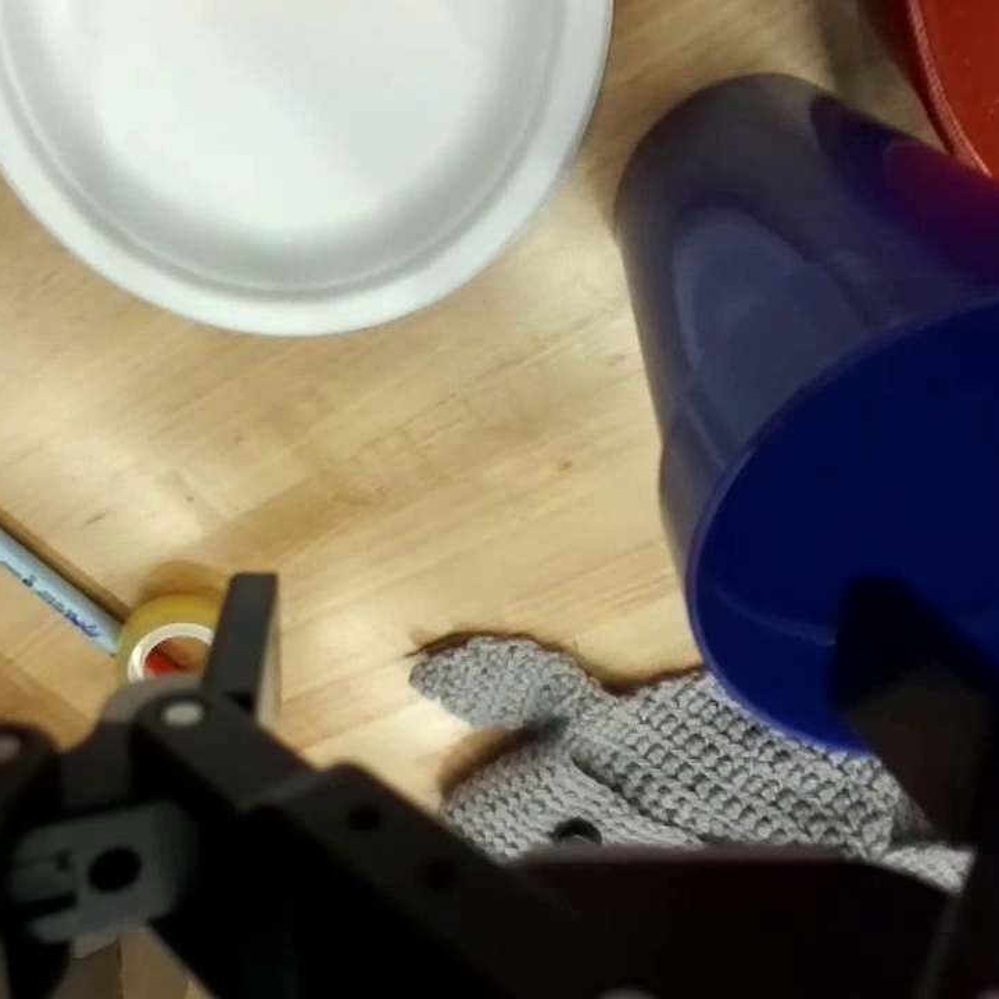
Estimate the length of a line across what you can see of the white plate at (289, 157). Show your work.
Physical size ≈ 13.9 cm
Edges: (0, 167), (564, 167)
Size in the image = 564 − 0 = 564 px
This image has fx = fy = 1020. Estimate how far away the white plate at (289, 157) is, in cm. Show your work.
Distance = focal length × physical size / size in the image = 1020 × 13.9 / 564 = 25.1 cm
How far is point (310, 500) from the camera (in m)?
0.335
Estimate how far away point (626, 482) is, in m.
0.323
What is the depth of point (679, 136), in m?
0.239
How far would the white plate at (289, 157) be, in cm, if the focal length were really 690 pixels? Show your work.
Distance = focal length × physical size / size in the image = 690 × 13.9 / 564 = 17.0 cm
